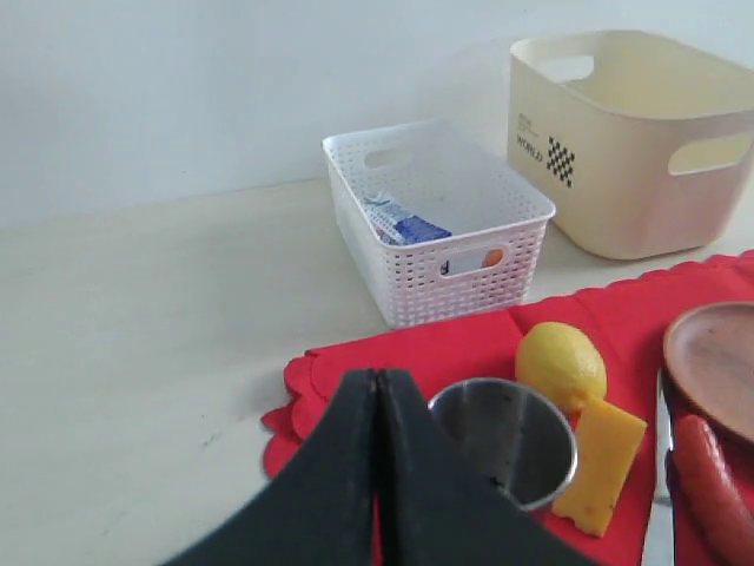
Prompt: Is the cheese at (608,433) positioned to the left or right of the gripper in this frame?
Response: right

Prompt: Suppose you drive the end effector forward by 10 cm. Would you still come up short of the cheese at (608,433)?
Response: yes

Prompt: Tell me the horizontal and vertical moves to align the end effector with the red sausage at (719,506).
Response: 18.5 cm to the right / 16.6 cm down

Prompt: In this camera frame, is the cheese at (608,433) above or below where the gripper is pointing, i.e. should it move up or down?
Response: down

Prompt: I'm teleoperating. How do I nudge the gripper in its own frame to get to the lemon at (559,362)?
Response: 11.5 cm to the right / 12.0 cm down / 22.1 cm forward

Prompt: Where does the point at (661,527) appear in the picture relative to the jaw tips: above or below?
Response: below

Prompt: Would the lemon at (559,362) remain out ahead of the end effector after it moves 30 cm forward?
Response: no

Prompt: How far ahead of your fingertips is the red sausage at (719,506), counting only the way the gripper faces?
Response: approximately 14.9 cm

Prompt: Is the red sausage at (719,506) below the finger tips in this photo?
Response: yes

